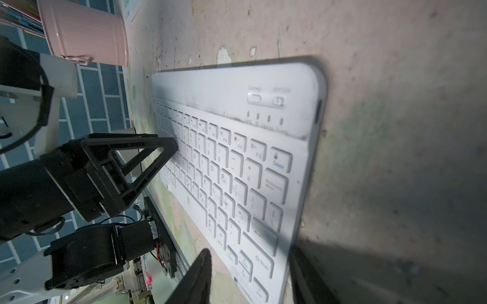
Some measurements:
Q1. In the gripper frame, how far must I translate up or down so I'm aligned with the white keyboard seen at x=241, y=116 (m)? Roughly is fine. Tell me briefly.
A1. Estimate: 0.06 meters up.

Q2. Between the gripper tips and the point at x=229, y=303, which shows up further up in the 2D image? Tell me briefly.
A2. In the 2D image, the gripper tips appear further up.

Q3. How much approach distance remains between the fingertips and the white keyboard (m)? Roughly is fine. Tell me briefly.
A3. 0.04 meters ahead.

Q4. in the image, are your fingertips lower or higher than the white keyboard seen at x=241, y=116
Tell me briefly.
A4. The fingertips are lower in the image.

